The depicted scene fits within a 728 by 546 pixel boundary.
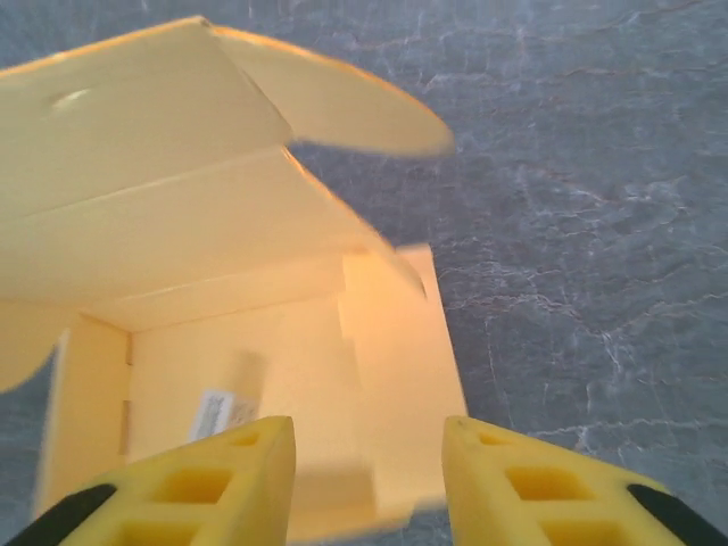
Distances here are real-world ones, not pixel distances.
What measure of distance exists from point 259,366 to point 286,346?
17 mm

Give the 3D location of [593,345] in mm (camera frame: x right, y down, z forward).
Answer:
(103, 35, 203)

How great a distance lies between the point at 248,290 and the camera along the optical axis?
0.690 feet

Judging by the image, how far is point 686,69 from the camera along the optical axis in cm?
25.2

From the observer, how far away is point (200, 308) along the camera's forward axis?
22.2 cm

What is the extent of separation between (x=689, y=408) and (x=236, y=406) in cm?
20.4

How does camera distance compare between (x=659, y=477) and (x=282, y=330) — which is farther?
(x=282, y=330)

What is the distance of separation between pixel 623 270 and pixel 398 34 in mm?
210

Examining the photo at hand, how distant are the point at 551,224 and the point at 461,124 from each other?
0.269 feet

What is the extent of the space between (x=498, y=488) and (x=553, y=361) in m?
0.15

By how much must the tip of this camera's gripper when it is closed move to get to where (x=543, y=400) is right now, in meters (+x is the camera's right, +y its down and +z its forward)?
(0.078, 0.024, 0.104)

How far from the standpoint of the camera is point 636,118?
9.65 inches

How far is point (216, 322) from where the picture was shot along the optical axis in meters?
0.24

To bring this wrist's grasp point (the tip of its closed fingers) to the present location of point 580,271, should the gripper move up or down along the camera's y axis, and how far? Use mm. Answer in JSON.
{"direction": "up", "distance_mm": 34}

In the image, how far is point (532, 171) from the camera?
243mm

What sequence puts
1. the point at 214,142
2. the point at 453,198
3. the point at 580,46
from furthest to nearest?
the point at 580,46 > the point at 453,198 > the point at 214,142

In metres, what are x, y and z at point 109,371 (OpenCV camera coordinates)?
(-0.128, 0.050, 0.218)

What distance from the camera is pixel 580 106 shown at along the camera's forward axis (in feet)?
0.83

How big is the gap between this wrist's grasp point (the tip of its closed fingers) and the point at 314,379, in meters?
0.13

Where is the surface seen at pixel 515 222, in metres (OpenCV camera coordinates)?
(0.077, -0.025, 0.233)

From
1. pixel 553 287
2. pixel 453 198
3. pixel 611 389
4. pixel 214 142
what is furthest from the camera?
pixel 453 198

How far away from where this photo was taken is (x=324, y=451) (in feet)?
0.67

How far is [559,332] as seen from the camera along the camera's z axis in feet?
0.68

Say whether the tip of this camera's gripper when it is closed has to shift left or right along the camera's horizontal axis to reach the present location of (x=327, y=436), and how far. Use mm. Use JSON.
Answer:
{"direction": "left", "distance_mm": 20}

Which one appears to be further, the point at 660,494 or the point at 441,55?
the point at 441,55

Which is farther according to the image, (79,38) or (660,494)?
(79,38)

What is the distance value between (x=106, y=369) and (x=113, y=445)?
0.04 meters
